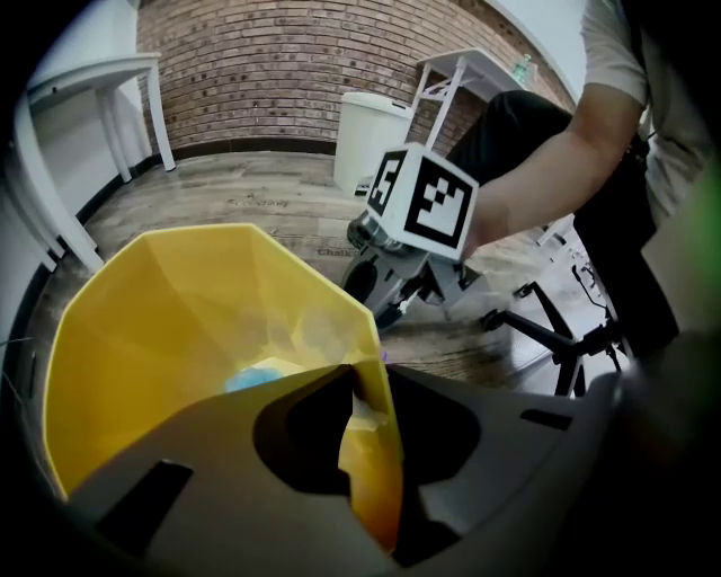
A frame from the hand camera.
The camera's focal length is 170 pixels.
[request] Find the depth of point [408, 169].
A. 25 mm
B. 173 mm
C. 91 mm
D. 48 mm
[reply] C
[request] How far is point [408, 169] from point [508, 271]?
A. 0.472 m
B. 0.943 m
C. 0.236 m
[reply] B
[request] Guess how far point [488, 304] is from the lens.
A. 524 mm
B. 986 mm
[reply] A
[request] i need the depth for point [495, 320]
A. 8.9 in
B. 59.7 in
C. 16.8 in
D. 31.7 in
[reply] C
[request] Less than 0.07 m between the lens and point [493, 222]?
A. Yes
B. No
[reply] B
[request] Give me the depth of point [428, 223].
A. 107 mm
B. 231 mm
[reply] A
